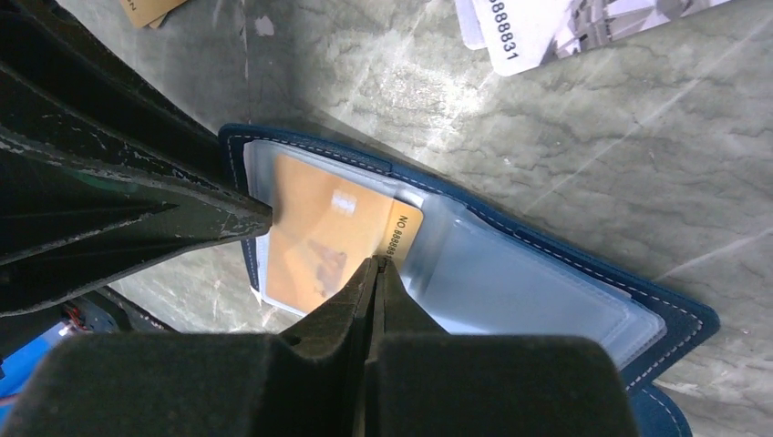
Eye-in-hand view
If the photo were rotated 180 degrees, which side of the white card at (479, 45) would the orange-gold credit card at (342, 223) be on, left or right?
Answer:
Right
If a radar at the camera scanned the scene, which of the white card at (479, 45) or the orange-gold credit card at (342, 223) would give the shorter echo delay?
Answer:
The white card
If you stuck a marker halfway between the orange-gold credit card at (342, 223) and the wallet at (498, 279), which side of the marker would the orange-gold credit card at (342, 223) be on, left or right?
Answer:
Left
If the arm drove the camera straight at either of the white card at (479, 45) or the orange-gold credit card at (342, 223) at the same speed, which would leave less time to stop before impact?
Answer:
The white card
